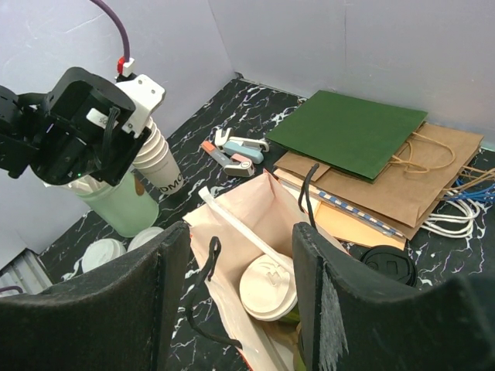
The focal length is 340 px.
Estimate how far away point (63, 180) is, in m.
0.36
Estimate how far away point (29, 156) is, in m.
0.33
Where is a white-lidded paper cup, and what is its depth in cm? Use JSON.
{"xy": [160, 170], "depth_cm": 70.7}
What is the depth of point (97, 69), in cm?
74.4
